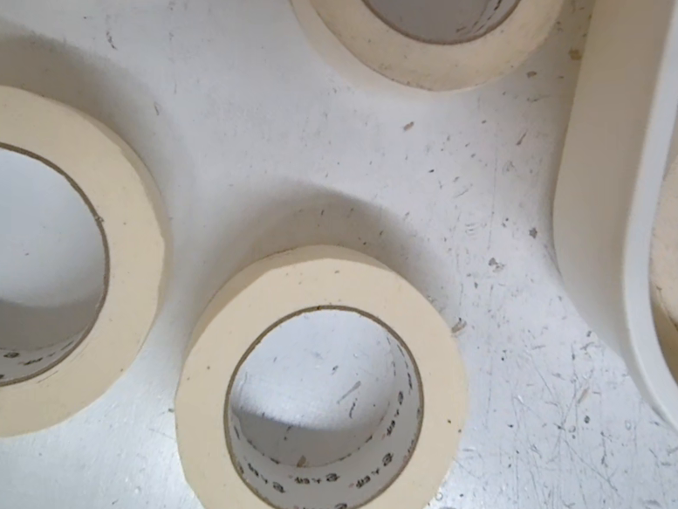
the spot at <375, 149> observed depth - 10.1 inches.
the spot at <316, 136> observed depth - 9.9 inches.
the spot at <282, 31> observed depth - 9.6 inches.
